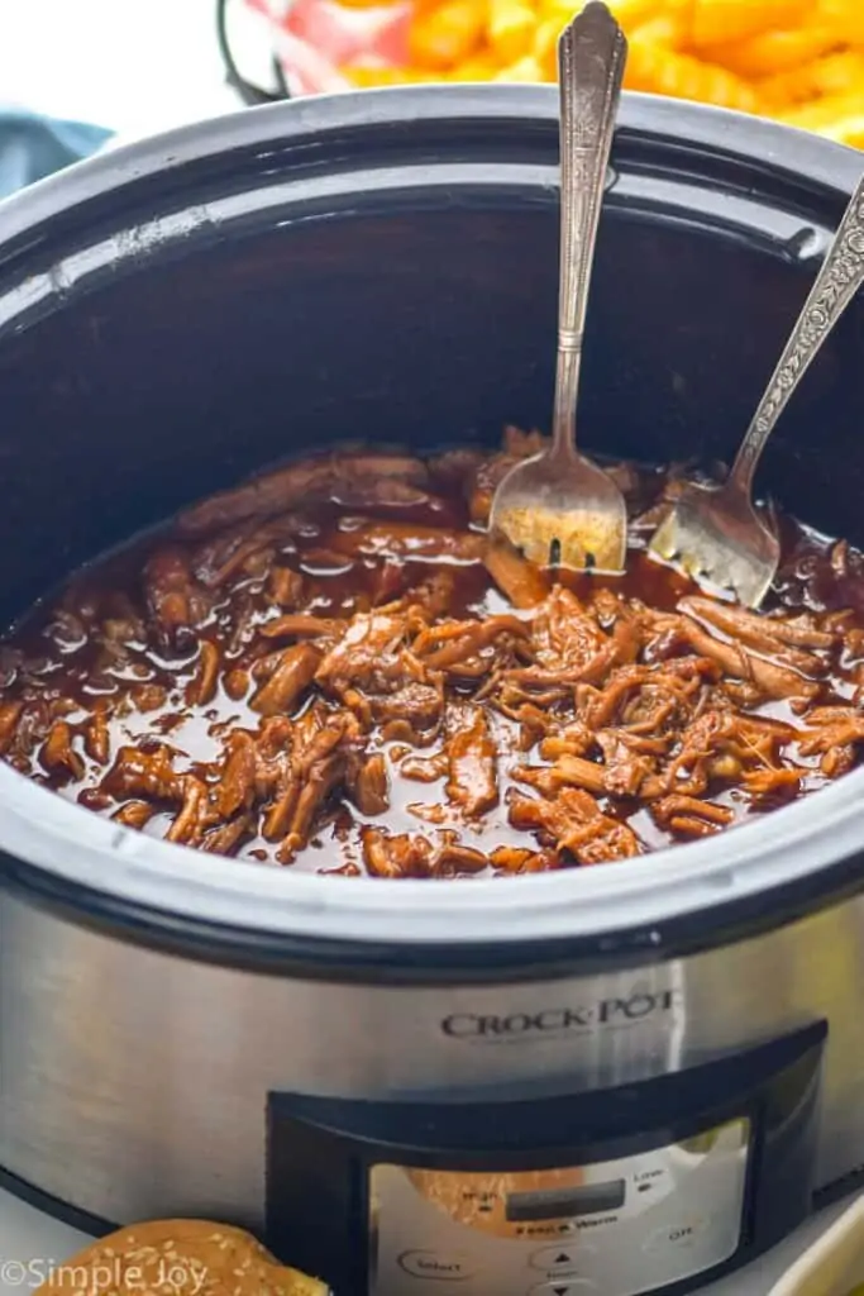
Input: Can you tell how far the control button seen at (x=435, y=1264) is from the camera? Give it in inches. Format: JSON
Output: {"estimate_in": 34.9}
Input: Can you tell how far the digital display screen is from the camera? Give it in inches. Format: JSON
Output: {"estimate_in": 34.1}
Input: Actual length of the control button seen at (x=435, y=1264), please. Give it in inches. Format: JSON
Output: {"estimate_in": 1.0}
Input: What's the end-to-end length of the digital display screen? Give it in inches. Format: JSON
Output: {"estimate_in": 1.5}
